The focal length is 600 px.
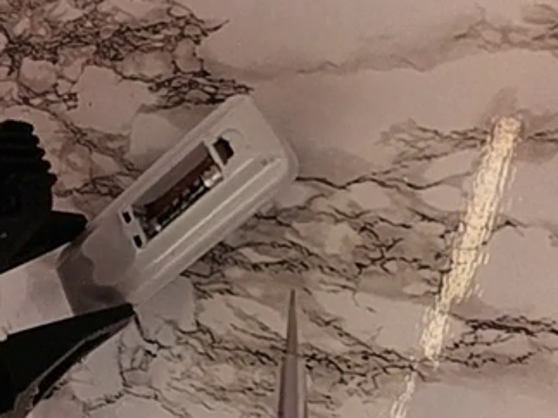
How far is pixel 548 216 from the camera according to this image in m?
0.268

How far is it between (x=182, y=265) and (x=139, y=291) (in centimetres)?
2.3

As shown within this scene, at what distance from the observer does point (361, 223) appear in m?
0.296

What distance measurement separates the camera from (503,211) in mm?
276

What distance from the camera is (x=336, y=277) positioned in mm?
295

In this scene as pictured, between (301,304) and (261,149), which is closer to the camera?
(261,149)

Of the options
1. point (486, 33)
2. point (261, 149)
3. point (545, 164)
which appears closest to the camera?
point (261, 149)

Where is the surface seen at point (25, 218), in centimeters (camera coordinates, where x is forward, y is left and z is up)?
(16.6, 7.5, -0.2)

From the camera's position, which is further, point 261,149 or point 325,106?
point 325,106

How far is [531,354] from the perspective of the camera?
25.9 centimetres

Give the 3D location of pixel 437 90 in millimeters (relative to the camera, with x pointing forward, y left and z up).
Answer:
(296, -81, 62)

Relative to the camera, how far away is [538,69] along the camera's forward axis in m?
0.282

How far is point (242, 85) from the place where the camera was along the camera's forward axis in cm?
33.0

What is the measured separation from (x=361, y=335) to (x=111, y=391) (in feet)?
0.485

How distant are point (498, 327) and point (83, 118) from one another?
0.887 feet

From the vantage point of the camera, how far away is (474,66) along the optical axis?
0.959 ft

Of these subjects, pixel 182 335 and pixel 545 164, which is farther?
pixel 182 335

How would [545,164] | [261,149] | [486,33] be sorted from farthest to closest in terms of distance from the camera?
[486,33] → [545,164] → [261,149]

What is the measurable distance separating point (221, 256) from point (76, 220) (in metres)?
0.079

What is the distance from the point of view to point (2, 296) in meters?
0.357

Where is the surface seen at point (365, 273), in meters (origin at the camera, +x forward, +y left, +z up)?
(0.291, -0.043, -0.032)

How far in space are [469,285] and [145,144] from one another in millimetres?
196
